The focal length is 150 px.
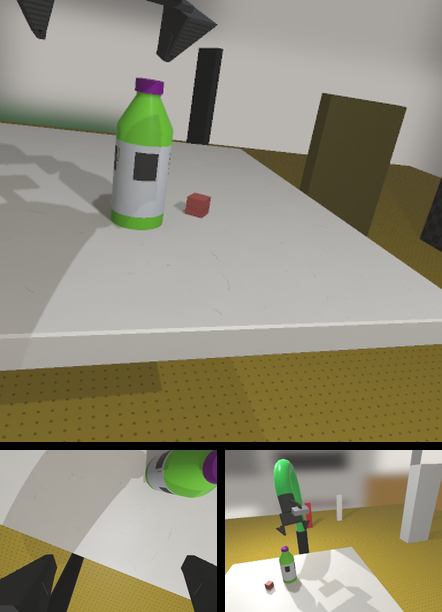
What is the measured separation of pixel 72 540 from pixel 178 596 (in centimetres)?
124.2

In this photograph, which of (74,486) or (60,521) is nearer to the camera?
(74,486)

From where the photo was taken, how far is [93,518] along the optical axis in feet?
0.971

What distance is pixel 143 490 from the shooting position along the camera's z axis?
27.8cm

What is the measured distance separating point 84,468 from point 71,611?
4.377 feet

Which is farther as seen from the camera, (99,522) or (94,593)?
(94,593)

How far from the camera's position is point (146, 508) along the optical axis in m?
0.289

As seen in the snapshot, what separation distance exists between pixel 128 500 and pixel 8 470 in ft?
0.727

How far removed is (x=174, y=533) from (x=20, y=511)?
1.001 feet

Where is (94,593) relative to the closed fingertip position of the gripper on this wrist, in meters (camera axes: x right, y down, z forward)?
(-0.127, 0.482, 1.116)

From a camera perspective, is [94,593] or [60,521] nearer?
[60,521]

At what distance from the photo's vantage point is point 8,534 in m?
1.074

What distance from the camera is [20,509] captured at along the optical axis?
29.1cm

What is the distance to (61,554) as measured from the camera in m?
1.123

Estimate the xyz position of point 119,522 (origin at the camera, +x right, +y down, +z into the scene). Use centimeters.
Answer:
(2.0, -1.6, 29.8)

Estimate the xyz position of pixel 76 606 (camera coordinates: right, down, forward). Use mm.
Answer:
(-268, 639, 1279)

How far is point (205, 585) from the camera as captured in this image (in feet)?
0.304

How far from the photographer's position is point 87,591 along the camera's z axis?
122.9cm

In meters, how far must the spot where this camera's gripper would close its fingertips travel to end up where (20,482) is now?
0.256

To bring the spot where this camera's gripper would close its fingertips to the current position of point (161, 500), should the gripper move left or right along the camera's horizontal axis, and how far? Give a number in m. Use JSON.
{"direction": "right", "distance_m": 0.090}

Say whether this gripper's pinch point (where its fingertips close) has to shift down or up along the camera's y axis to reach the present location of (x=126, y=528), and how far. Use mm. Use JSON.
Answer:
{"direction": "up", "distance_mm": 29}

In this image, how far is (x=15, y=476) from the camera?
0.272 meters

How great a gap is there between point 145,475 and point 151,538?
0.122 metres

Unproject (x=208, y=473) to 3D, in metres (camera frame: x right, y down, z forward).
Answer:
(0.082, -0.047, 0.123)

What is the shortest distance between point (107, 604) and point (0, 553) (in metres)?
0.916
